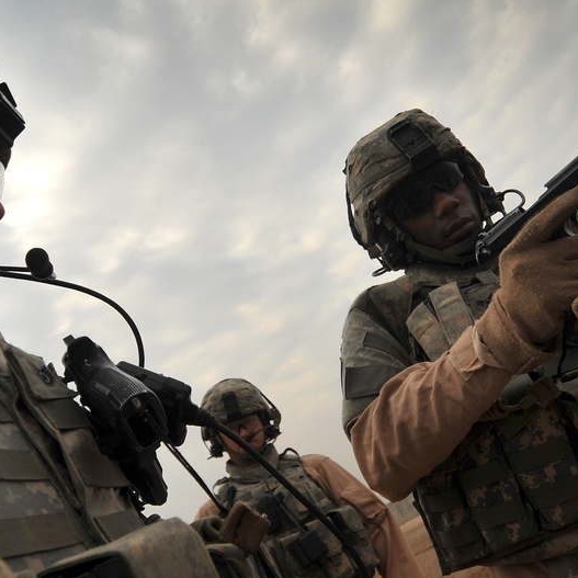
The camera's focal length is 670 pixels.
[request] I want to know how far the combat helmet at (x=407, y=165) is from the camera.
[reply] 102.4 cm
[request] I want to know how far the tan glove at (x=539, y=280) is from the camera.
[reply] 71.5 cm
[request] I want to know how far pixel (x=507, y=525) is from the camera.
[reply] 79.3 cm
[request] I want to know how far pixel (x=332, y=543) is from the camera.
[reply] 143.5 cm
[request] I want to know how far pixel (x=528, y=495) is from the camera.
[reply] 79.3 cm
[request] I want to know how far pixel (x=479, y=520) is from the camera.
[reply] 80.9 cm
